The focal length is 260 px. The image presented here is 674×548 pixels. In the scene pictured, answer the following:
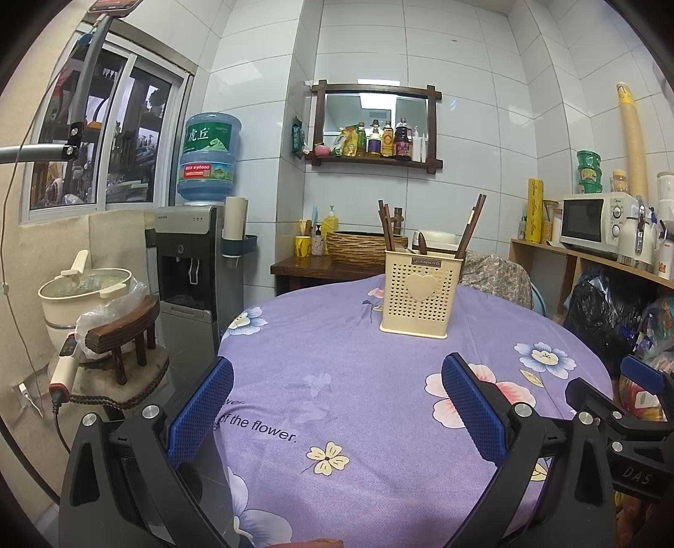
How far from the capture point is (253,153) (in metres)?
1.04

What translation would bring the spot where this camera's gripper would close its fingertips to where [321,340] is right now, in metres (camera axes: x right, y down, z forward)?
(-0.028, 0.063, 0.303)

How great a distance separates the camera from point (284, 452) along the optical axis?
0.20 metres

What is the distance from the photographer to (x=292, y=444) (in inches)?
8.42

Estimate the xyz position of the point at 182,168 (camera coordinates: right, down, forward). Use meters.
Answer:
(-0.642, -0.469, 0.853)

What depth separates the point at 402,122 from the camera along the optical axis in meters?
1.18

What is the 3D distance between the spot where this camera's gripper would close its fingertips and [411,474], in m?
0.16

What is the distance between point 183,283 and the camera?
958 mm

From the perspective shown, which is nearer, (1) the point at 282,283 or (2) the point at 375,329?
(2) the point at 375,329

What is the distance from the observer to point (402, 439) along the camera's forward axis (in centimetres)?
22.4

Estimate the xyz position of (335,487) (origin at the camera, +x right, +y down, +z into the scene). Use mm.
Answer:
(-2, 170, 166)

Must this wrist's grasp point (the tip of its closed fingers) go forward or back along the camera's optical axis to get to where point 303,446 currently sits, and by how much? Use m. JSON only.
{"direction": "forward", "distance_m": 0.081}

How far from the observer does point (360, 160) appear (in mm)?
1300

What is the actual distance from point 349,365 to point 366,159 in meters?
1.19

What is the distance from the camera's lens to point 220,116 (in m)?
0.81

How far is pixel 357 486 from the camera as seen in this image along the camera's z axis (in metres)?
0.17

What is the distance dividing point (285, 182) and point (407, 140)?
0.68 metres

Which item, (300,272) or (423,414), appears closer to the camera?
(423,414)

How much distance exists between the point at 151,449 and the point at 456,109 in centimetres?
174.5

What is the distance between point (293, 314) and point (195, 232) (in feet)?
1.98

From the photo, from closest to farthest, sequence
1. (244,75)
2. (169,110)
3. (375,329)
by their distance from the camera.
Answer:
(375,329), (169,110), (244,75)

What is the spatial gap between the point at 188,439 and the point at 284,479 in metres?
0.16

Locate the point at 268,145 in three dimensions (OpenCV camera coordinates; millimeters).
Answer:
(-312, -616, 1021)

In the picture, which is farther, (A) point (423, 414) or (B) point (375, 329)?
(B) point (375, 329)

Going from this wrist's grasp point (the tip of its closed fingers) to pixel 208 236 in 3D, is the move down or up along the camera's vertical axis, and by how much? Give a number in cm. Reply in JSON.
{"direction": "up", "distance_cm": 20.4}

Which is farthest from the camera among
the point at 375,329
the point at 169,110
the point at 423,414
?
the point at 169,110

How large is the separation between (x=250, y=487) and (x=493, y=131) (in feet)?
5.95
